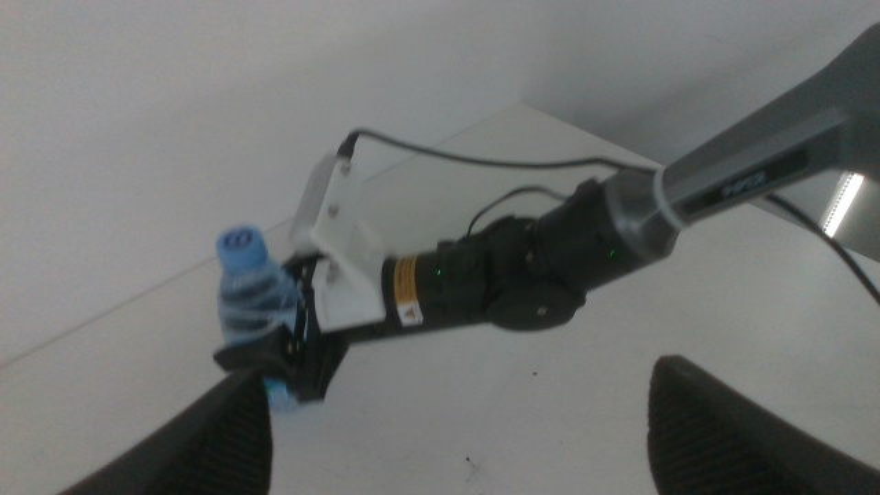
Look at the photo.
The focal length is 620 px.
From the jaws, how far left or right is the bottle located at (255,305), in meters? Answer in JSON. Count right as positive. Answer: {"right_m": -0.130}
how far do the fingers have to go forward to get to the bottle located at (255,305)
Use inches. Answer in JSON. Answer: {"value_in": 11.2}
